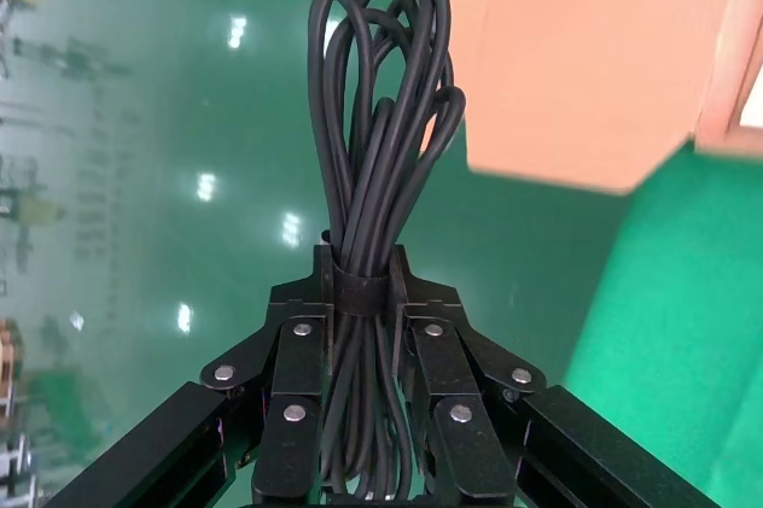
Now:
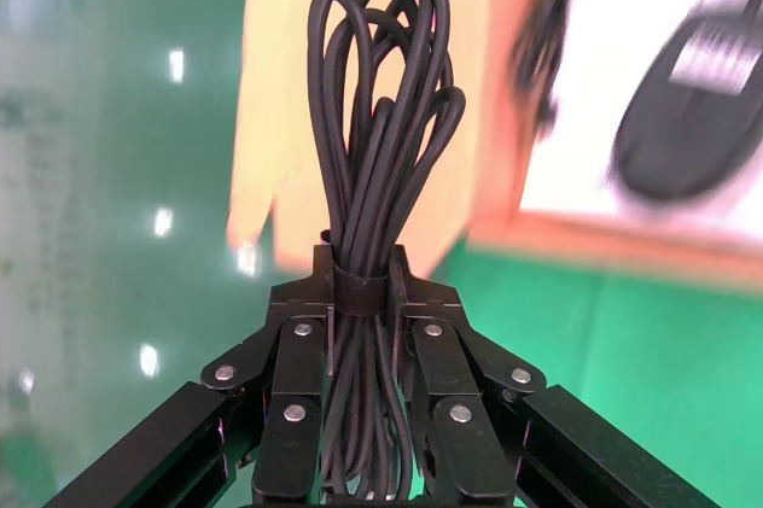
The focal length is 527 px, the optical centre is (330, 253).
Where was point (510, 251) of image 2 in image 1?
[718, 164]
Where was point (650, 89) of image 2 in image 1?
out of view
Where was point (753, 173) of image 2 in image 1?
out of view
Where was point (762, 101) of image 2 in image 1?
out of view
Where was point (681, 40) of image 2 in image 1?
out of view
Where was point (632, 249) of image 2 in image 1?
out of view
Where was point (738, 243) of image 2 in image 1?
out of view
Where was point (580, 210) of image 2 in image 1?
out of view
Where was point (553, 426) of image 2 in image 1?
on the gripper
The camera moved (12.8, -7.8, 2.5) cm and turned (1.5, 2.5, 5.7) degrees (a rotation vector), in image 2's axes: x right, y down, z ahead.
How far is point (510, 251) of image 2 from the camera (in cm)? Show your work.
Same point in image 1: (718, 164)
Lens distortion: small
Corrected for the turn = (718, 164) rotated by (-1.5, -2.5, -5.7) degrees = (672, 145)
Disparity in x = 672 - 510 = 162 px
Pixels from centre = 672 - 330 = 342 px
Depth = (focal length * move right - pixels from centre * move ahead) / disparity = (527 * 12.8 - 342 * 2.5) / 162 = (6745.6 - 855) / 162 = 5890.6 / 162 = 36.4 cm
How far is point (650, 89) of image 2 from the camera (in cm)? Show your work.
Same point in image 1: out of view, so can't triangulate
Depth: about 28.6 cm
